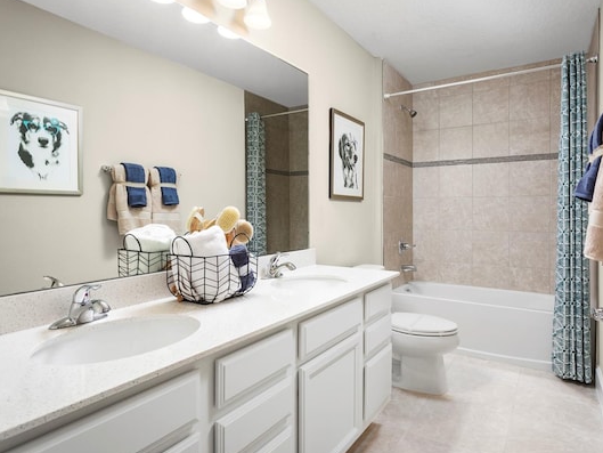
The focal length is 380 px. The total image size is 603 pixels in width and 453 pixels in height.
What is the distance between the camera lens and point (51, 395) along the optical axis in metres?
0.73

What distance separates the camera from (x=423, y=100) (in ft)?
12.5

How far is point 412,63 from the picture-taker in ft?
10.8

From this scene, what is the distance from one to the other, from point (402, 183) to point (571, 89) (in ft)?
4.97

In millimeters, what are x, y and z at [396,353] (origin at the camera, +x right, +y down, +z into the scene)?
(644, 857, 2541)

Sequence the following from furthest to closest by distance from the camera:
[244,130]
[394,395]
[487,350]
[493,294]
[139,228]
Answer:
[493,294]
[487,350]
[394,395]
[244,130]
[139,228]

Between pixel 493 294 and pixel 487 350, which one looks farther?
pixel 493 294

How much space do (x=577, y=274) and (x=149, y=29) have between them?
2881mm

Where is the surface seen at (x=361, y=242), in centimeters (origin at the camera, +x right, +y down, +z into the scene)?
(49, 13, 302)

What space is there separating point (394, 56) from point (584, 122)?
1511mm

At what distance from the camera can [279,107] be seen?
2.16m

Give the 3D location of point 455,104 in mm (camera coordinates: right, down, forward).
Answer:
(1504, -1190, 3631)

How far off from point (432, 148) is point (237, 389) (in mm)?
3325

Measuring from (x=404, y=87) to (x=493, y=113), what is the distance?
87 centimetres

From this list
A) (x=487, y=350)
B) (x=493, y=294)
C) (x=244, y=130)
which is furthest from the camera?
(x=493, y=294)

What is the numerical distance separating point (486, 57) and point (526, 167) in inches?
40.1

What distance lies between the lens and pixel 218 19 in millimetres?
1778

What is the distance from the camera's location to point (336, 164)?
2616mm

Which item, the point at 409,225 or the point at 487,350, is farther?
the point at 409,225

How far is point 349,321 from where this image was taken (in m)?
1.65

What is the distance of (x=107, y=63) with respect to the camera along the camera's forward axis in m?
1.35

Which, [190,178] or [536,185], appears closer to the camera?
[190,178]

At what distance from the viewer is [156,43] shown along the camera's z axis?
60.5 inches
